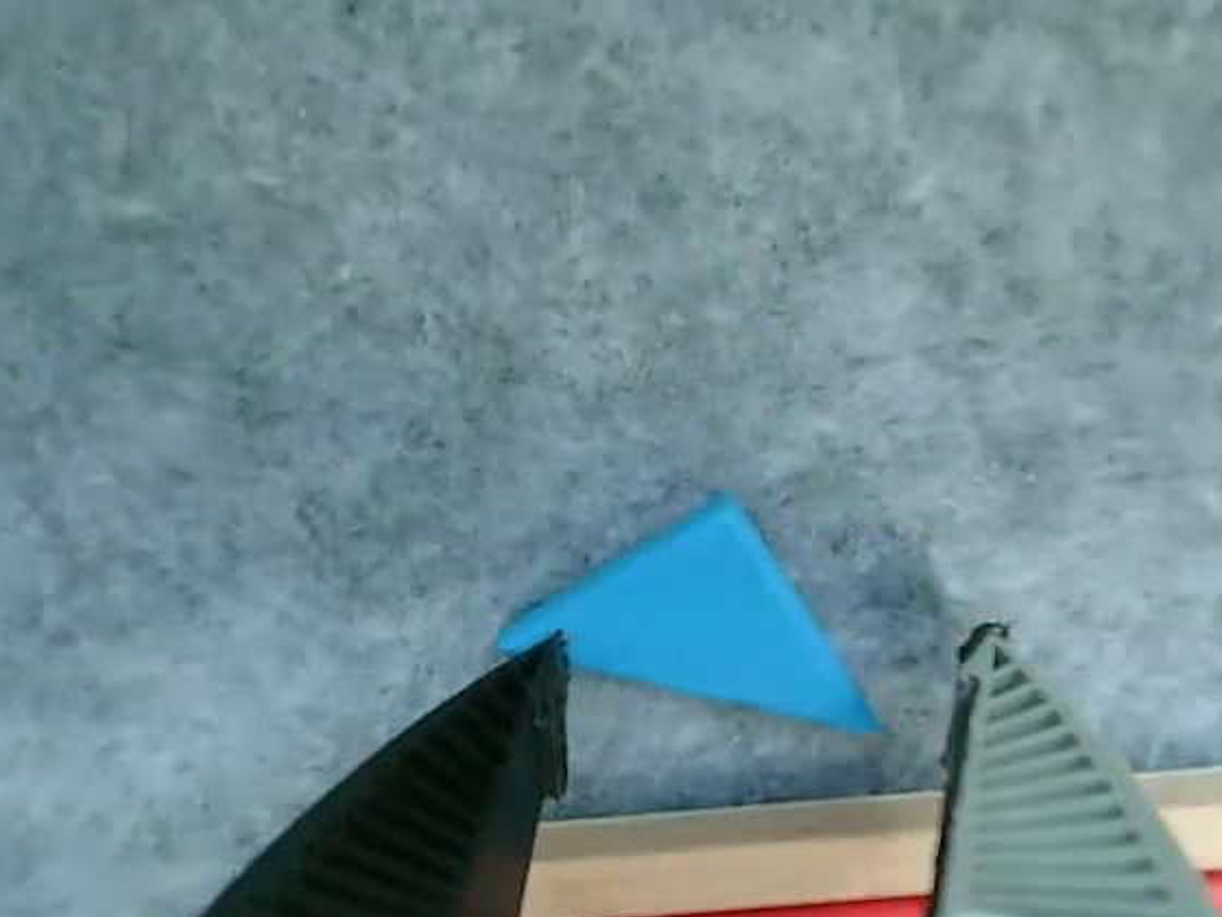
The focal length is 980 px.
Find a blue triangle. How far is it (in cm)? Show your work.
Pixel: (675, 618)
Opposite edges: (686, 692), (729, 500)
Size in the image = sqrt((729 - 686)**2 + (692 - 500)**2) = 197 px
True size ~ 2.4 cm
Depth = focal length * true size / size in the image = 980 * 2.4 / 197 = 11.9 cm
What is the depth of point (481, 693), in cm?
11.3
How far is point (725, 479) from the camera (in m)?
0.12
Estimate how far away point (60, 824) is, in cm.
13.3
